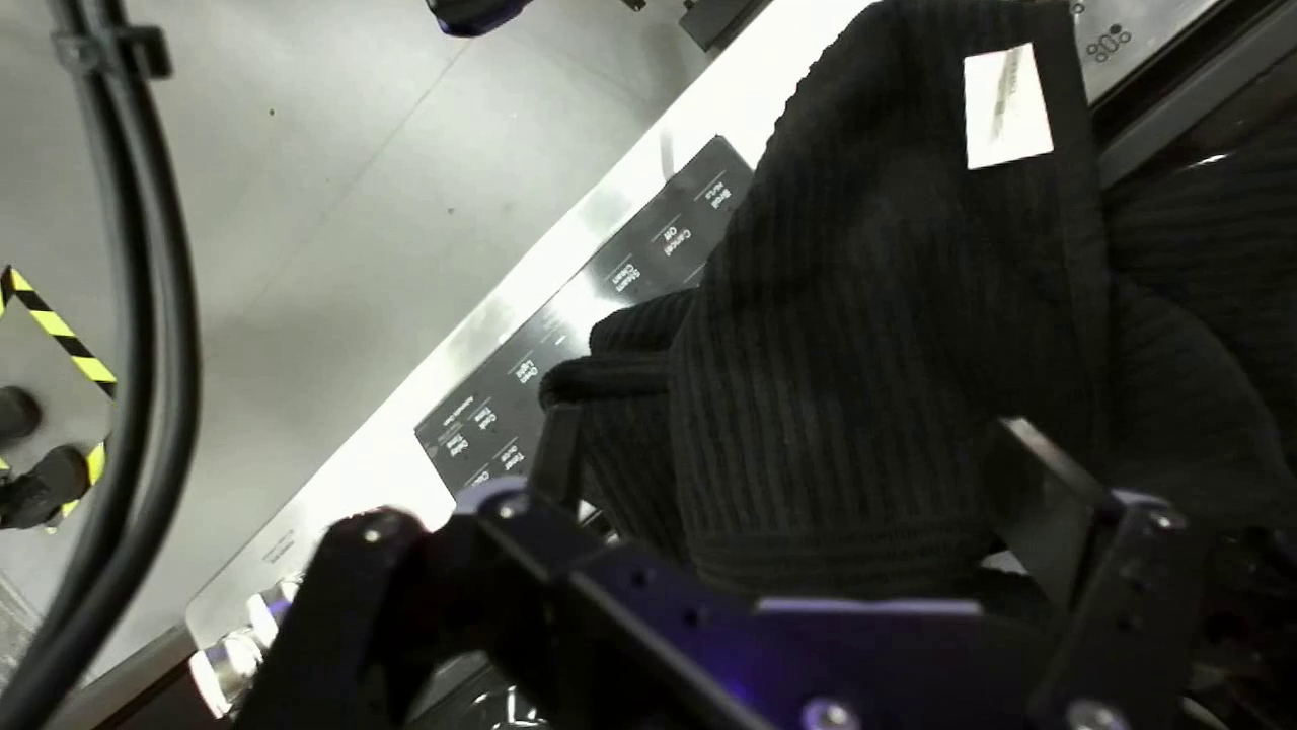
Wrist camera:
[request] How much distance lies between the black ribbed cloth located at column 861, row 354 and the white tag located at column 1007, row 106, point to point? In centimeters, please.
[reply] 10.8 centimeters
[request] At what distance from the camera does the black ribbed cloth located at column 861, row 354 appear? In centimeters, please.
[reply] 24.8 centimeters
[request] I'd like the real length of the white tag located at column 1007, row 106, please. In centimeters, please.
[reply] 3.9 centimeters
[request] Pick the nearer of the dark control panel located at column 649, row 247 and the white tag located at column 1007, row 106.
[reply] the white tag
